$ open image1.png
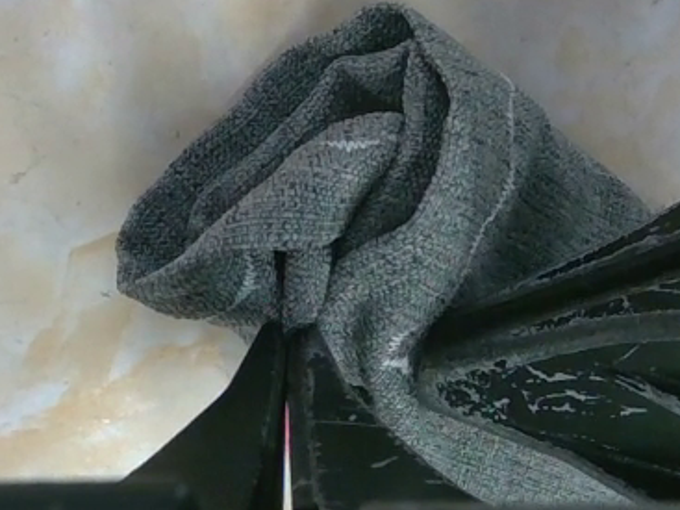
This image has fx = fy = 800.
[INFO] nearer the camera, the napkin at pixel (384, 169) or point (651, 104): the napkin at pixel (384, 169)
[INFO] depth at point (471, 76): 13.9 centimetres
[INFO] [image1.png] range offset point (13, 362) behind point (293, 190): 2.2 centimetres
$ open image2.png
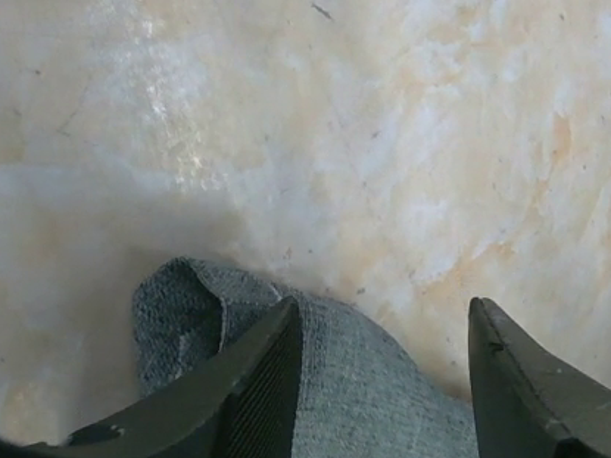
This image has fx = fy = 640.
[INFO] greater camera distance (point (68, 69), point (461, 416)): point (461, 416)
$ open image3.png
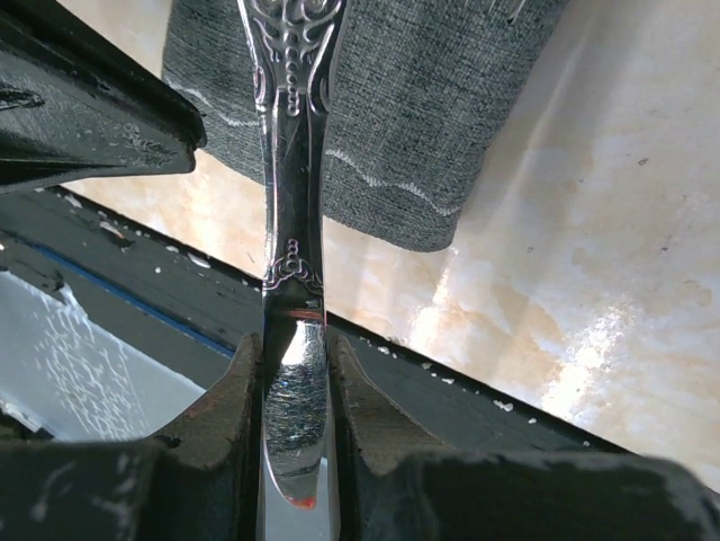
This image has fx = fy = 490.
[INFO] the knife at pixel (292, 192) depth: 9.8 centimetres
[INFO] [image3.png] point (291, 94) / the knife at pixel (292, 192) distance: 1.9 centimetres
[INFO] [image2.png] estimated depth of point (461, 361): 23.9 centimetres
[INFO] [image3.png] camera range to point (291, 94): 9.1 centimetres
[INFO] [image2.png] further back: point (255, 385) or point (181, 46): point (181, 46)
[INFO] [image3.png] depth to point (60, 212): 28.2 centimetres
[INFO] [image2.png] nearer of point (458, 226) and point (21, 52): point (21, 52)
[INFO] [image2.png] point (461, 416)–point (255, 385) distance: 13.1 centimetres
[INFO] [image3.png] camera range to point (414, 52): 11.8 centimetres
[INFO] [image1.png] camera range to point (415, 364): 14.2 centimetres
